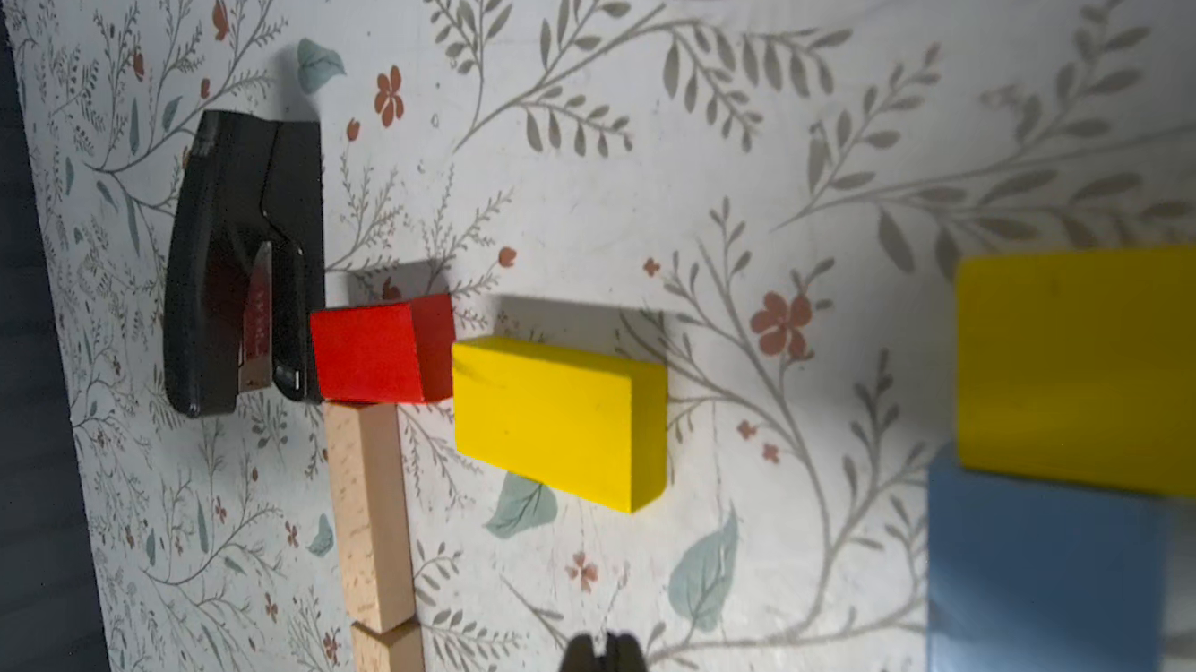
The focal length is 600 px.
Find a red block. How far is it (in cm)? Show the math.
Position in the image: (382, 347)
Edges: (379, 304), (392, 402)
Apparent span = sqrt((392 - 379)^2 + (402 - 304)^2) = 99 px
True span ≈ 2.8 cm
Distance from the camera = focal length * true span / apparent span = 600 * 2.8 / 99 = 17.0 cm
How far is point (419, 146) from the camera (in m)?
0.19
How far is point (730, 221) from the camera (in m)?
0.13
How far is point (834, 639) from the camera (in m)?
0.12
